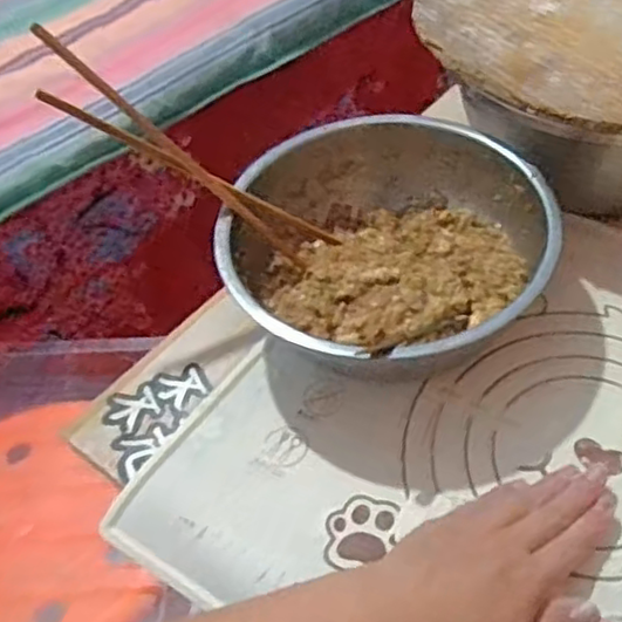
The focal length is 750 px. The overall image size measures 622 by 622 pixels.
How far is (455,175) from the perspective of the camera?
1.928 feet

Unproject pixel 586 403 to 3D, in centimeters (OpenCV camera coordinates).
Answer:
(18.6, 6.2, 48.5)

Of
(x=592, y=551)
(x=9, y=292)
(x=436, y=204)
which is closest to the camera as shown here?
(x=592, y=551)

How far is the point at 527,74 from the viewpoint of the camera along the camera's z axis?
51.6 cm

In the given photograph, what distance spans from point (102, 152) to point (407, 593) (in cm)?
64.8

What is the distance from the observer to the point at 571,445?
0.467 metres

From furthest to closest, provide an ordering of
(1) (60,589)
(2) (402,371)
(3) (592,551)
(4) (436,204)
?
(1) (60,589) > (4) (436,204) > (2) (402,371) > (3) (592,551)

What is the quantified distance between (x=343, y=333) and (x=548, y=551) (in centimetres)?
19.2

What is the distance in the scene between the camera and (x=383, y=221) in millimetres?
599

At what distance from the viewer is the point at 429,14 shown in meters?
0.584

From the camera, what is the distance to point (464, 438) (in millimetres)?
484

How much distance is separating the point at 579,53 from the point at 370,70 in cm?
62.9

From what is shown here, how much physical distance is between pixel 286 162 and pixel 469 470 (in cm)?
26.6

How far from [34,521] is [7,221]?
30.8 centimetres

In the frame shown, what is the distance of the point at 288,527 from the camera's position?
1.514 ft

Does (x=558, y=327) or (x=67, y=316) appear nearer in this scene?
(x=558, y=327)

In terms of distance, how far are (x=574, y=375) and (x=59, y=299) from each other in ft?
2.020

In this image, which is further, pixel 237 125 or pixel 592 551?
pixel 237 125

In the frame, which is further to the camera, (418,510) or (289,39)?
(289,39)

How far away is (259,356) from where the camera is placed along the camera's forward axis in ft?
1.798

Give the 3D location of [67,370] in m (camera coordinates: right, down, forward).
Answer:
(-0.279, 0.068, 0.929)

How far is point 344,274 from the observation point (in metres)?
0.537

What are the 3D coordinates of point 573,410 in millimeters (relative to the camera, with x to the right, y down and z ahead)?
(177, 66, 484)
